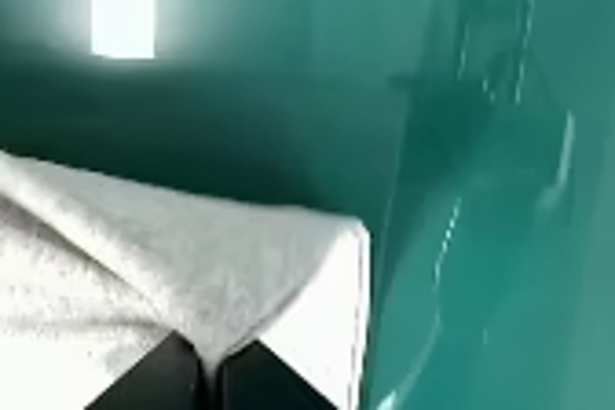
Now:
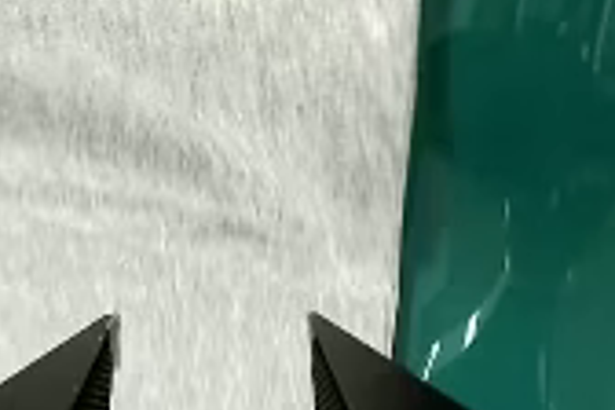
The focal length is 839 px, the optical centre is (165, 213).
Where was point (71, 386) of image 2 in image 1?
on the gripper
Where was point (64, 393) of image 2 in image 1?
on the gripper
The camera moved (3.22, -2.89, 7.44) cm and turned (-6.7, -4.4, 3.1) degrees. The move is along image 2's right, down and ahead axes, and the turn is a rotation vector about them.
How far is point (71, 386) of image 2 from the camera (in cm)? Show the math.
In image 1: it moves with the camera, so can't triangulate
Estimated depth ≈ 13.1 cm
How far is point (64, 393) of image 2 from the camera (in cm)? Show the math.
In image 1: it moves with the camera, so can't triangulate
Estimated depth ≈ 12.8 cm
